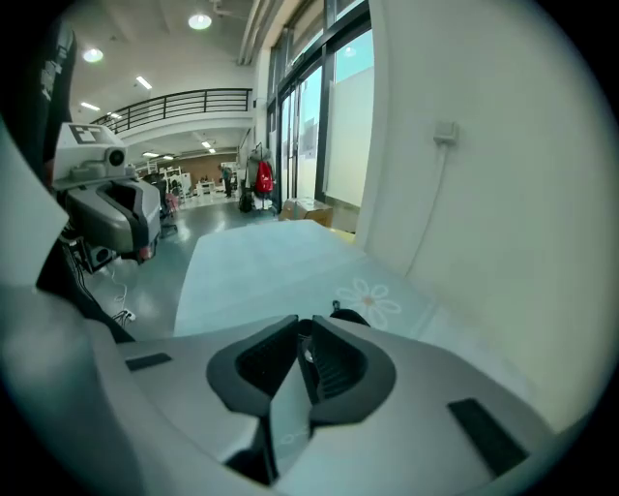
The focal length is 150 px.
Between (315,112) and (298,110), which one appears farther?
(298,110)

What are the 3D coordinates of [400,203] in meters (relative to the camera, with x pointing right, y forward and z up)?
(0.414, 0.580, 0.184)

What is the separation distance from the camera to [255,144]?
2.873 meters

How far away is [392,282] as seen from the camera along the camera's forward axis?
374 millimetres

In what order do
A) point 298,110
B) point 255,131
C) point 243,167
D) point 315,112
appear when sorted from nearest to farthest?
point 315,112
point 298,110
point 255,131
point 243,167

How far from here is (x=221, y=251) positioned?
1.552ft

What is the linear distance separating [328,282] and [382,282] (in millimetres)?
154

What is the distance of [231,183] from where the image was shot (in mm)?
3703

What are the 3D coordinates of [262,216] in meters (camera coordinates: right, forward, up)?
(-0.947, 2.898, 0.583)

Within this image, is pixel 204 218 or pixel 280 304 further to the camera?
pixel 204 218

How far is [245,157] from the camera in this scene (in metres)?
3.437

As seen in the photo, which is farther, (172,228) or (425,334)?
(172,228)

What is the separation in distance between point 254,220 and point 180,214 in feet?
7.513

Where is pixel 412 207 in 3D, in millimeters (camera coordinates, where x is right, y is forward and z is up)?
(443, 538, 158)

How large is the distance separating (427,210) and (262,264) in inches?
25.48

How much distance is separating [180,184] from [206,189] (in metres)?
0.909

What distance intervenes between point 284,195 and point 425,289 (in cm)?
259.4

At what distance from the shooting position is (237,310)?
27.7 cm

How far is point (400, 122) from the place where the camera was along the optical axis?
1.519 feet

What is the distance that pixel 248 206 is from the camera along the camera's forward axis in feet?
9.250

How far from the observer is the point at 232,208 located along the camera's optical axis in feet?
11.122

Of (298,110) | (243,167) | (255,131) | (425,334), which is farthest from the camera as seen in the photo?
(243,167)

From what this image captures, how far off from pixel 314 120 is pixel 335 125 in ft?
1.304
